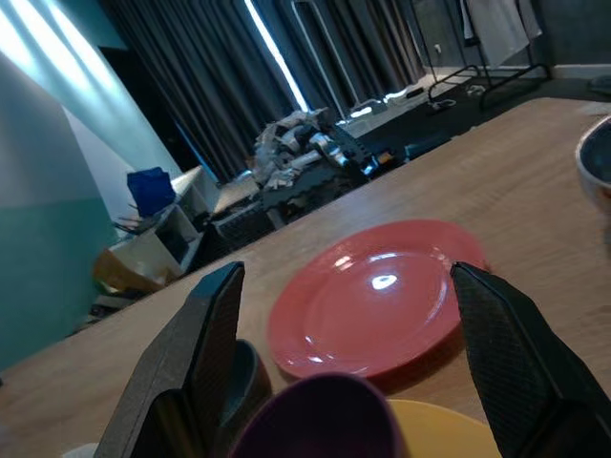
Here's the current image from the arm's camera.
Q1. Which of these is closer to the viewer: pixel <586, 181> or pixel <489, 329>?
A1. pixel <489, 329>

Q2. Is pixel <192, 387> more in the foreground than pixel <470, 344>?
A2. Yes

Q3. What's the distance from my viewpoint to pixel <428, 235> in metres? No need to be exact. Digits only.
A3. 0.37

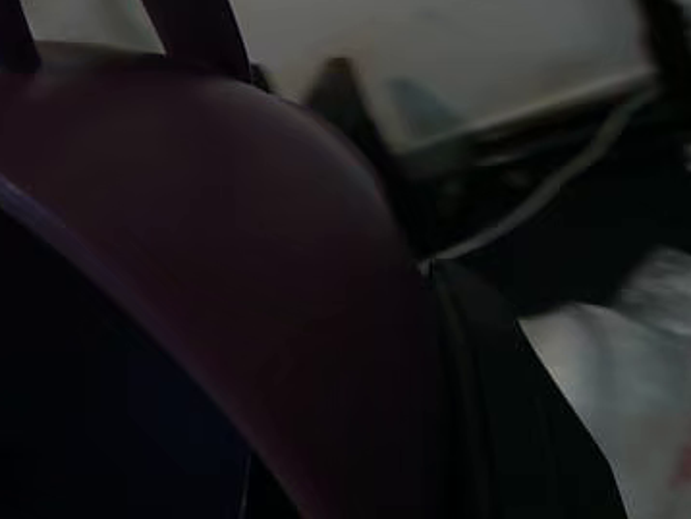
Q4. What's the distance from my viewpoint to pixel <386, 427> in metres? No need to be exact. Digits only.
A4. 0.07

